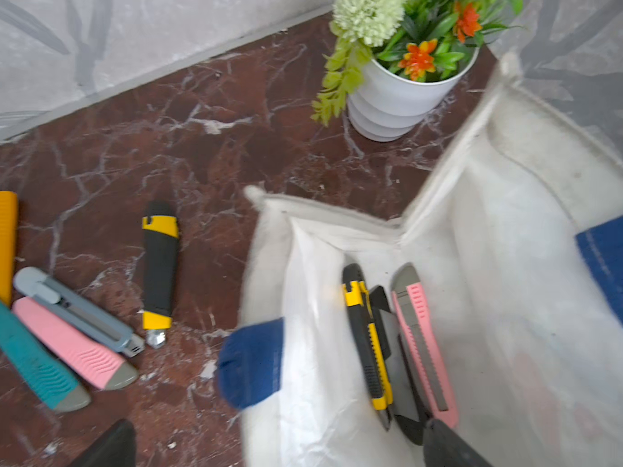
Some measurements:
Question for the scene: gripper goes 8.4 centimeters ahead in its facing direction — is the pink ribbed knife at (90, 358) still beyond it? yes
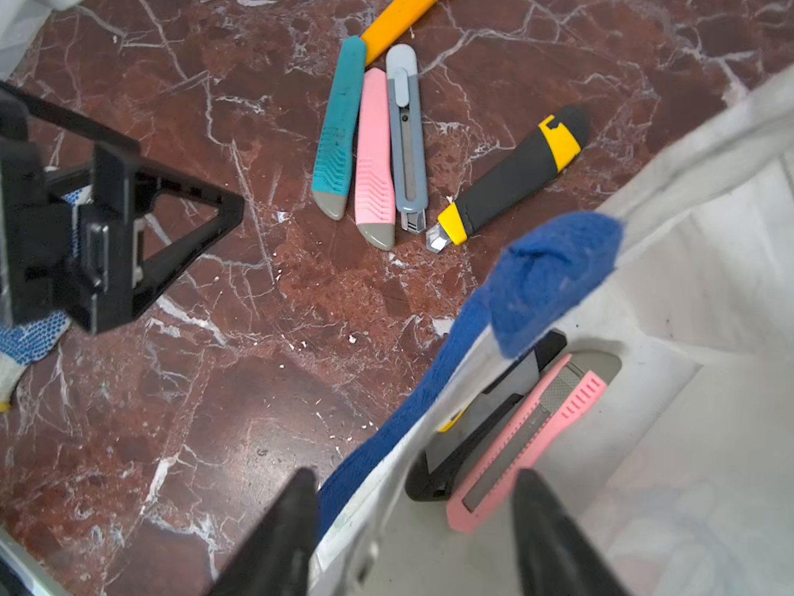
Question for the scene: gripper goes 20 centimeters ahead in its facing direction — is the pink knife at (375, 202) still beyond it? yes
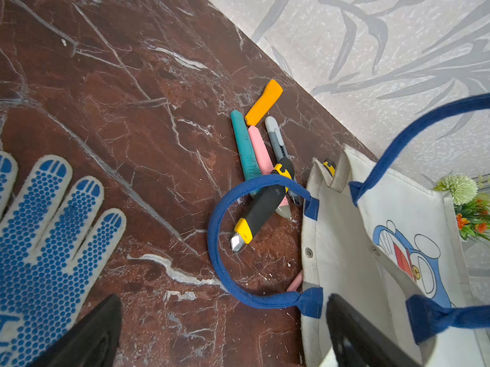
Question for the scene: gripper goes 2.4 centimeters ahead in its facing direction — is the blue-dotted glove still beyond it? yes
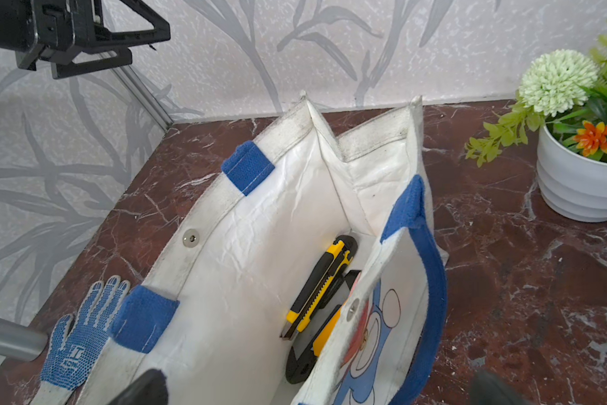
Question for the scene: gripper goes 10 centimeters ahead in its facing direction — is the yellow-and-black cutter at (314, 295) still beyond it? yes
